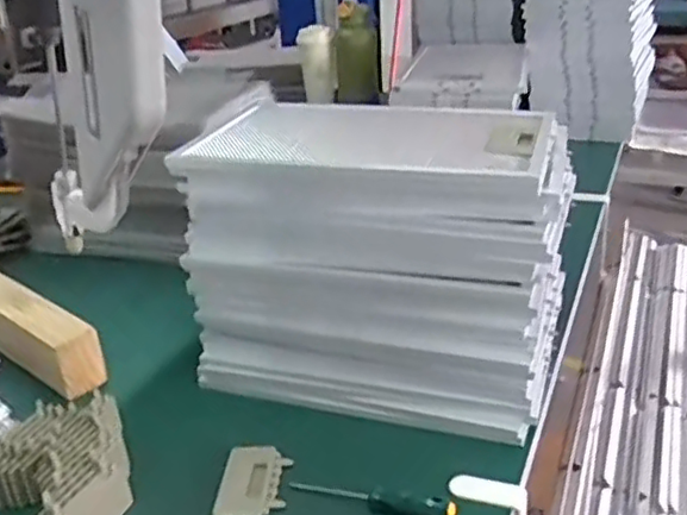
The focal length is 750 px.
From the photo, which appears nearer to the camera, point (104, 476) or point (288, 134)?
point (104, 476)

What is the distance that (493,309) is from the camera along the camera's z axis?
0.640 m

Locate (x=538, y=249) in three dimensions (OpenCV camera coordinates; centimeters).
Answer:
(15.9, -0.7, 60.7)

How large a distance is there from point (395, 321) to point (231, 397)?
8.19 inches

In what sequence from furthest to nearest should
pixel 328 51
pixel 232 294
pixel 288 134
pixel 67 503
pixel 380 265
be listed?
pixel 328 51, pixel 288 134, pixel 232 294, pixel 380 265, pixel 67 503

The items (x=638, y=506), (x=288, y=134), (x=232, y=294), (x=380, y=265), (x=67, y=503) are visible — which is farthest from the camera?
(x=288, y=134)

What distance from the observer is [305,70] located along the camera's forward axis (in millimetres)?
1766

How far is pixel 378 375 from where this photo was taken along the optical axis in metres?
0.710

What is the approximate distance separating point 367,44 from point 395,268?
117.4 centimetres

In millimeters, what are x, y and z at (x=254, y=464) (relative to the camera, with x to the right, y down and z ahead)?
(-78, 181, 665)

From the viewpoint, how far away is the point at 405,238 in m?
0.649

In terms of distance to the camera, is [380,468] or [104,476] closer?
[104,476]

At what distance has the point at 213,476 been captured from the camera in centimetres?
66.5

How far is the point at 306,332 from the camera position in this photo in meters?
0.724

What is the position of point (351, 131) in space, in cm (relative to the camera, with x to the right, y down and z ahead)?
(1.0, -14.9, 89.2)

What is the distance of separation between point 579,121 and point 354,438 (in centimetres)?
99.7

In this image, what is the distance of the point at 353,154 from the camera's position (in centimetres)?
91.0

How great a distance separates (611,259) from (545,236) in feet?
2.354

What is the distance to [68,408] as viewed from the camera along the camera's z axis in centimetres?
68.2

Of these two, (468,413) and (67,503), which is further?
(468,413)

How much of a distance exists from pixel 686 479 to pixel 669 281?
475 millimetres

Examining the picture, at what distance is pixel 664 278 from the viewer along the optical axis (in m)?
1.256

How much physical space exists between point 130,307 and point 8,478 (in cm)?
48.5
